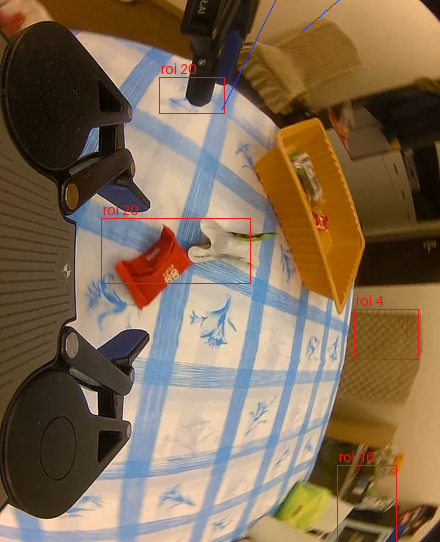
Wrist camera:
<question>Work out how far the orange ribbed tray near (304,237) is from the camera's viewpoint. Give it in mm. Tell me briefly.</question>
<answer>Estimated at 325 mm.</answer>
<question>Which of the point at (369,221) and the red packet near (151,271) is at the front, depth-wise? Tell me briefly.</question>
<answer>It looks like the red packet near (151,271) is nearer.</answer>
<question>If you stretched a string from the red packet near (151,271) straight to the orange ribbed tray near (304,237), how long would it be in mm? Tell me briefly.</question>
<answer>My estimate is 224 mm.</answer>
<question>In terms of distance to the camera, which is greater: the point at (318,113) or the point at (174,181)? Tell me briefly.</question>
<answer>The point at (318,113) is the farther one.</answer>
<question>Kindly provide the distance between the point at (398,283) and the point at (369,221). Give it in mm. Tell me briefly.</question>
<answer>Close to 820 mm.</answer>
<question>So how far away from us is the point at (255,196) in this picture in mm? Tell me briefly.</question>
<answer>Somewhere near 321 mm.</answer>
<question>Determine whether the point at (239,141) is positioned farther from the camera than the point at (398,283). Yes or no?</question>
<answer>No.</answer>
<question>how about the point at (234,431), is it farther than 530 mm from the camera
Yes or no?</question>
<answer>No.</answer>
